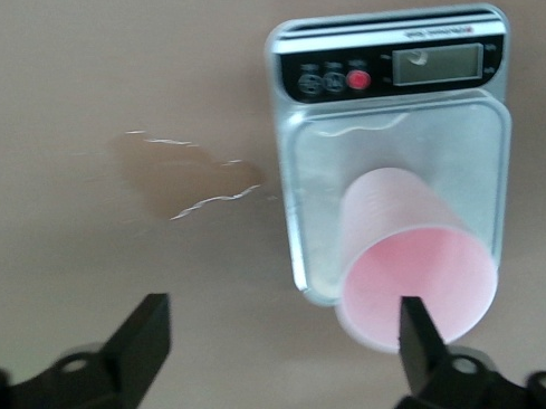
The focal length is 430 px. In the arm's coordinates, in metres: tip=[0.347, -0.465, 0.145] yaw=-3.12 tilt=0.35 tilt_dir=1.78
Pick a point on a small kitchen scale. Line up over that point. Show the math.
Small kitchen scale: pixel (390, 151)
Going straight down, the gripper lands at: (282, 160)
Error right in the image ≈ 0.069 m
Error up in the image ≈ 0.005 m
Image right, in the arm's axes = (cos(yaw), sin(yaw)) = (cos(-3.12), sin(-3.12)) = (-1.000, -0.022)
Image up, in the arm's axes = (-sin(yaw), cos(yaw)) = (0.022, -1.000)
Move = error right · image right + error up · image up = 0.069 · (-1.000, -0.022) + 0.005 · (0.022, -1.000) = (-0.069, -0.007) m
New position = tip + move = (0.347, -0.465) + (-0.069, -0.007) = (0.278, -0.472) m
Distance to move = √((-0.069)² + (-0.007)²) = 0.069 m
Already lined up (within 0.02 m)? 0.069 ≥ 0.02, so no
